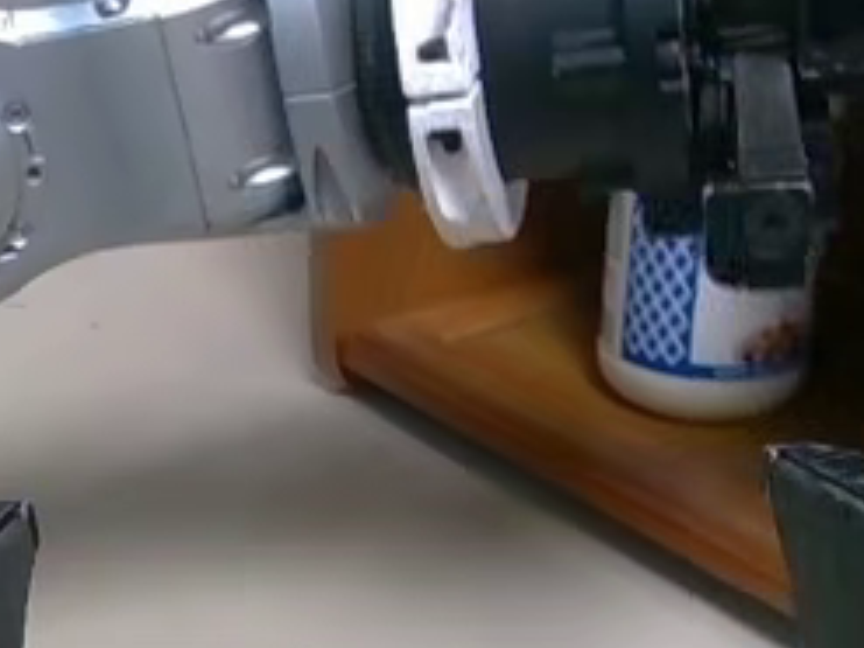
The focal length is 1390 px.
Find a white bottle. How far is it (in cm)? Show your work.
Location: (701, 352)
Opposite edges: (605, 301), (811, 320)
Size in pixels = sqrt((811 - 605)^2 + (320 - 301)^2) = 207 px
Actual size: about 5.0 cm
Depth = focal length * actual size / size in pixels = 1390 * 5.0 / 207 = 33.6 cm
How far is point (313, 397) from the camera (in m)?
0.421
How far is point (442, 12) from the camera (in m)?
0.186
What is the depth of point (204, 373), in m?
0.439
